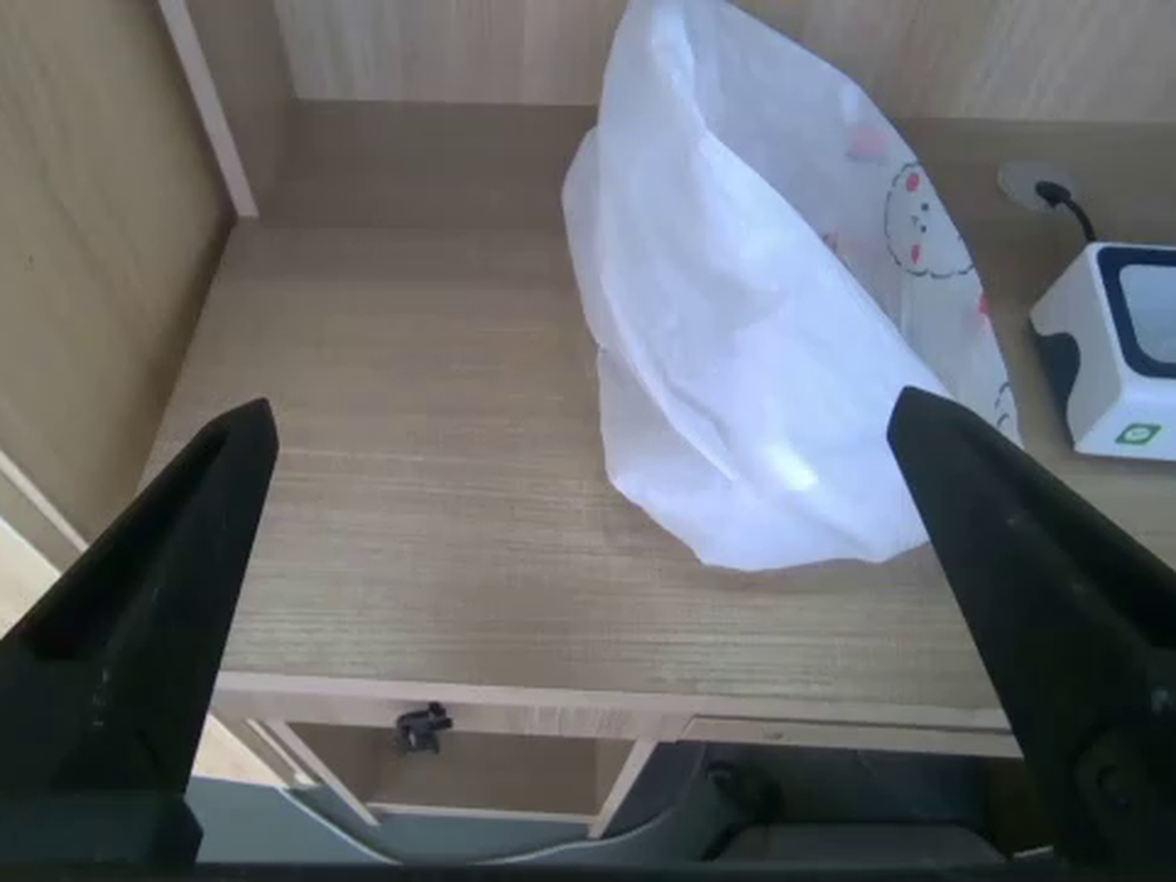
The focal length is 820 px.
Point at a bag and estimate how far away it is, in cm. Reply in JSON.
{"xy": [750, 319], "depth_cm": 36.8}
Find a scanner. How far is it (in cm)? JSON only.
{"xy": [1167, 344], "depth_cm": 42.5}
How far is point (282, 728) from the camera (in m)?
0.60
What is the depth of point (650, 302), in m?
0.40
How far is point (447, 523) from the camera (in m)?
0.43
